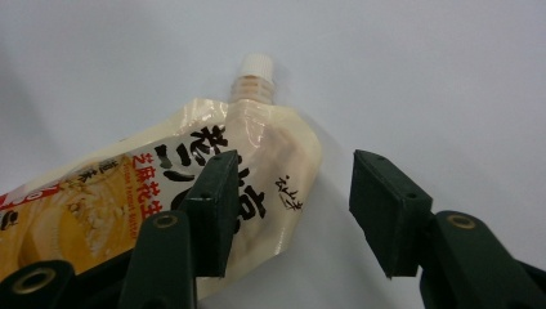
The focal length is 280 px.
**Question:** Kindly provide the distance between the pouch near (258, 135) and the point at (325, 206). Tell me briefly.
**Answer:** ~4.4 cm

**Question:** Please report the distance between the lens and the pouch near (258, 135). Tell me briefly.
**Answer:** Somewhere near 12.7 cm.

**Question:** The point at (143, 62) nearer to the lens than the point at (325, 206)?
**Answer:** No

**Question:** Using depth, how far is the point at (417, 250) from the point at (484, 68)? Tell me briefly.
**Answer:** Approximately 13.9 cm.

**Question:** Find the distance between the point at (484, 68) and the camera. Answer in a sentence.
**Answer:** Its depth is about 15.5 cm.

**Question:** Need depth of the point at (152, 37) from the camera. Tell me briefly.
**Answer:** Estimated at 17.1 cm.

